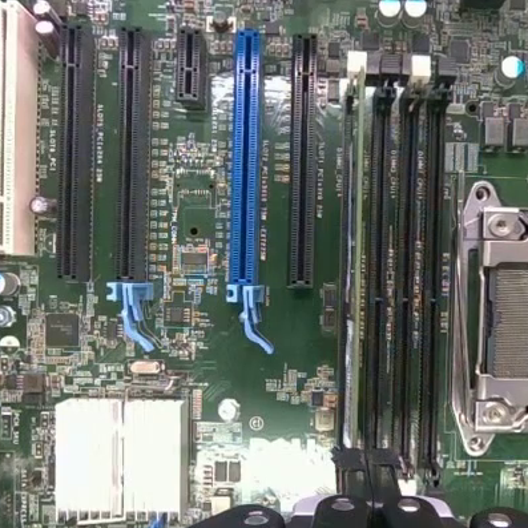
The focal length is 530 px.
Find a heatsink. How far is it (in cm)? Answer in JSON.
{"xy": [121, 451], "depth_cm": 18.4}
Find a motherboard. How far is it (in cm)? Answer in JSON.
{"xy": [269, 222], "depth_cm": 19.5}
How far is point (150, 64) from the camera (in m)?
0.192
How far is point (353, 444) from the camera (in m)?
0.193
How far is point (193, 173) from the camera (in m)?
0.193
